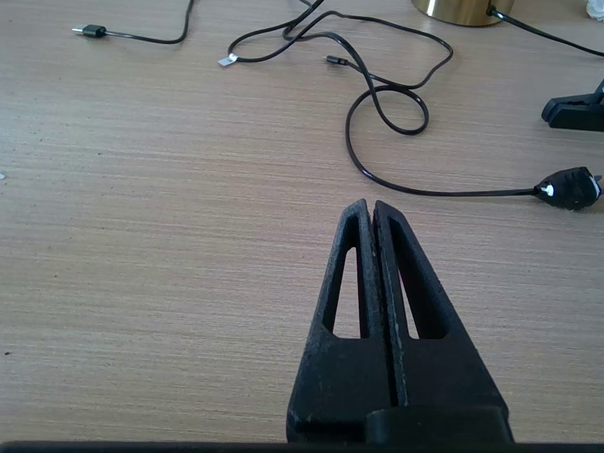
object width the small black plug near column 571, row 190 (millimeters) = 30
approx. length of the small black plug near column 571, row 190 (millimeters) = 43
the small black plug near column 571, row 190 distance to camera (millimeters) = 288
